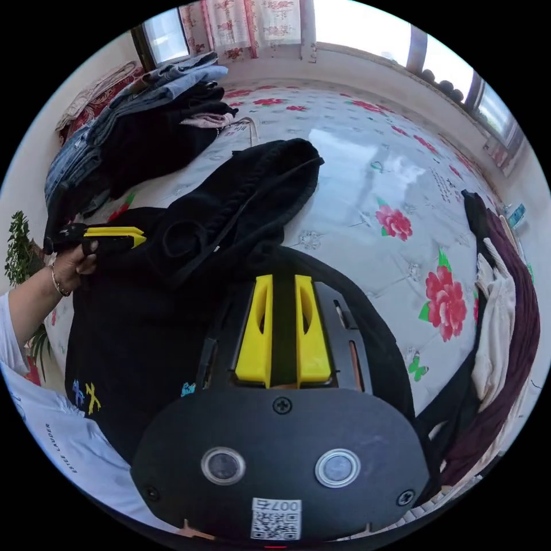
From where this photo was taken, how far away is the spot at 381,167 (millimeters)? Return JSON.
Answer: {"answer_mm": 288}
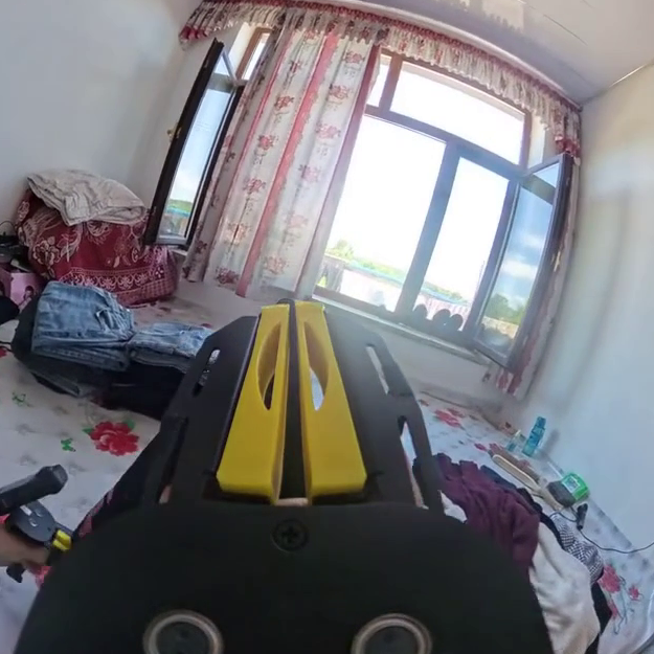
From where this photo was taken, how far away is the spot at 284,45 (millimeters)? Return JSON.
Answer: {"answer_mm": 1590}
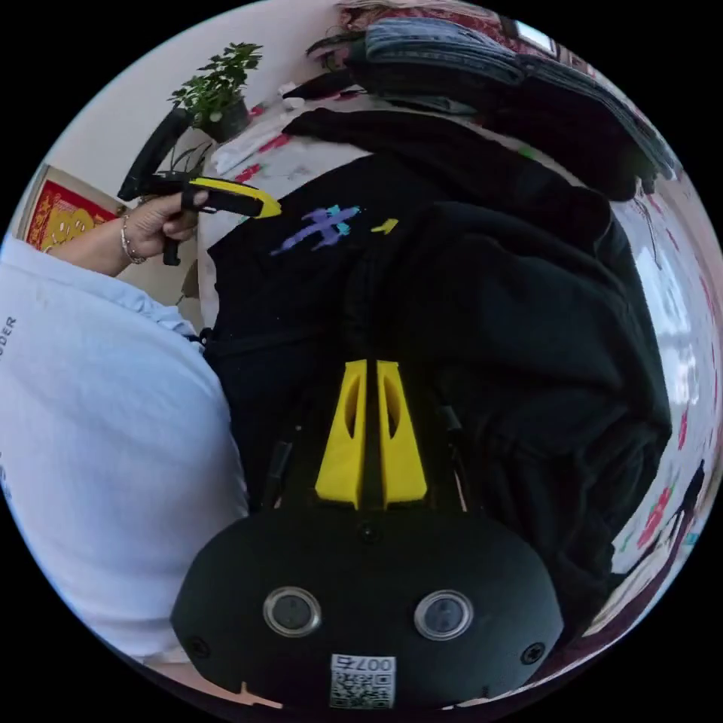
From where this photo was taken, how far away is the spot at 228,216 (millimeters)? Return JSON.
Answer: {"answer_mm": 196}
